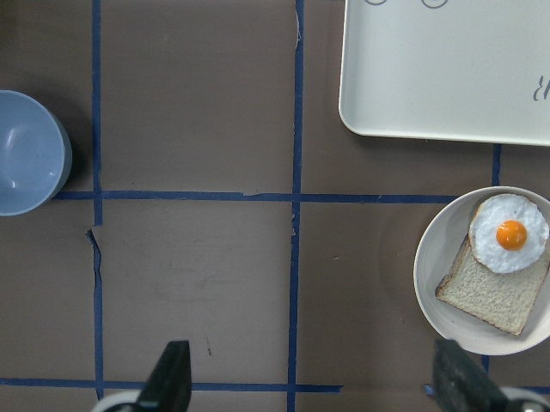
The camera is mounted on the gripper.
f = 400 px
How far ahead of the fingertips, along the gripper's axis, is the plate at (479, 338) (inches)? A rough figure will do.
12 inches
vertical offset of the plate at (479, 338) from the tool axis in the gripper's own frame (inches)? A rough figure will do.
down by 5 inches
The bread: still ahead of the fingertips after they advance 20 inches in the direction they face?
no
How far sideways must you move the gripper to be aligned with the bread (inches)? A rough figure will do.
right by 10 inches
